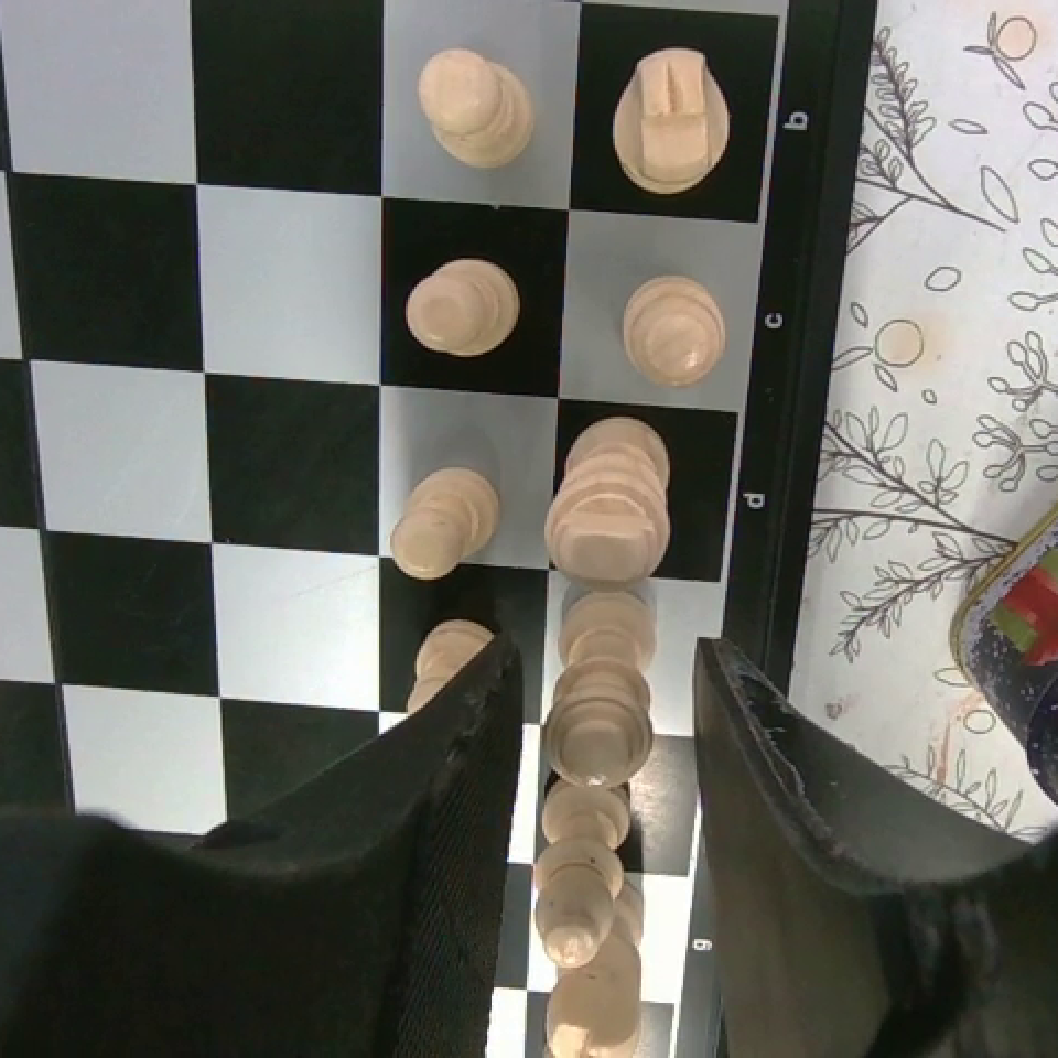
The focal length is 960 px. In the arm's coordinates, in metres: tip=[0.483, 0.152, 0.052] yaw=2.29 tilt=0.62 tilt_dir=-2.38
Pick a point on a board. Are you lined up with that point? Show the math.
Board: pixel (71, 408)
Going straight down, the gripper lands at: (610, 657)
Offset right in the picture ≈ -0.098 m
Offset up in the picture ≈ 0.037 m
Picture right, in the arm's axes = (cos(yaw), sin(yaw)) = (cos(2.29), sin(2.29)) = (-0.659, 0.752)
Picture up, in the arm's axes = (-sin(yaw), cos(yaw)) = (-0.752, -0.659)
Move = offset right × picture right + offset up × picture up = -0.098 × (-0.659, 0.752) + 0.037 × (-0.752, -0.659) = (0.037, -0.098) m
Goal = tip + move = (0.483, 0.152) + (0.037, -0.098) = (0.520, 0.054) m
Length of the move = √(0.037² + (-0.098)²) = 0.105 m
Lined up (within 0.02 m)? 0.105 ≥ 0.02, so no
